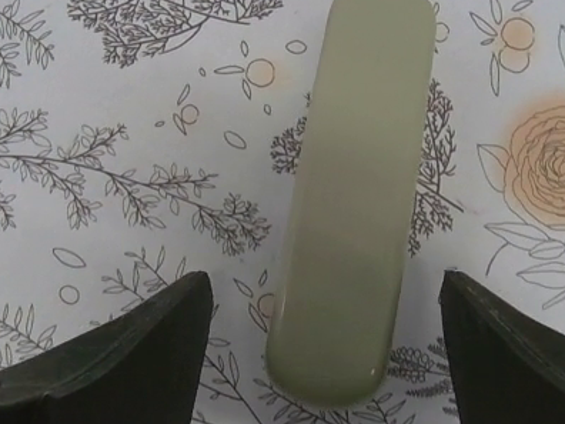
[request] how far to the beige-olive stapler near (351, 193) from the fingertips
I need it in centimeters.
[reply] Approximately 3.3 cm.
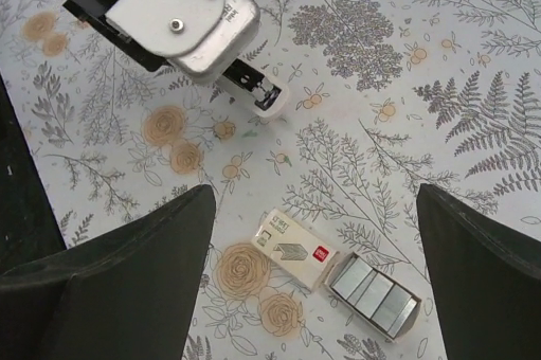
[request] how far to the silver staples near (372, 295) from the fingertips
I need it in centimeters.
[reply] Approximately 14.4 cm.
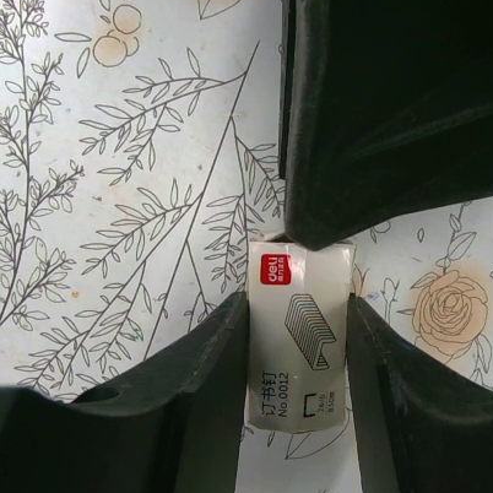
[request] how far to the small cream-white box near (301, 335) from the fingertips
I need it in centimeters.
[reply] Approximately 1.6 cm.
